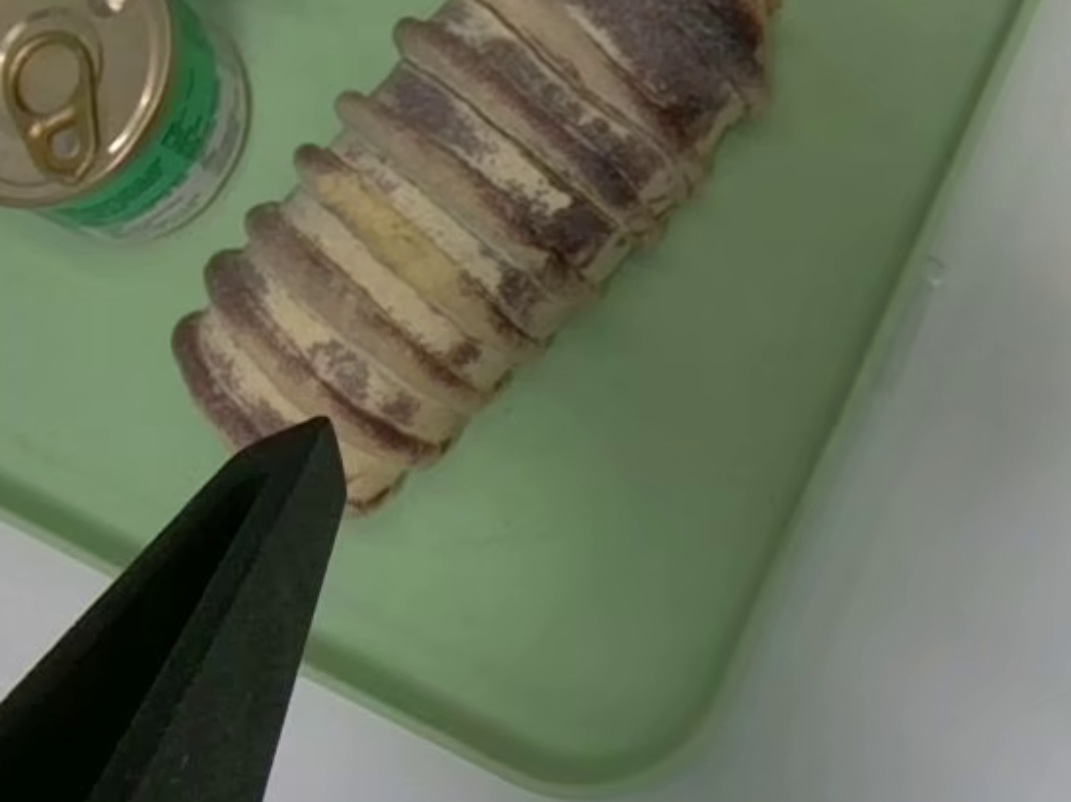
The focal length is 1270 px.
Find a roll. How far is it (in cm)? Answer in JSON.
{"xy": [487, 172], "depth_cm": 25.4}
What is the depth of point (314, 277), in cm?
25.2
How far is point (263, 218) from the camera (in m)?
0.26
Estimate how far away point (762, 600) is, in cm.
27.6
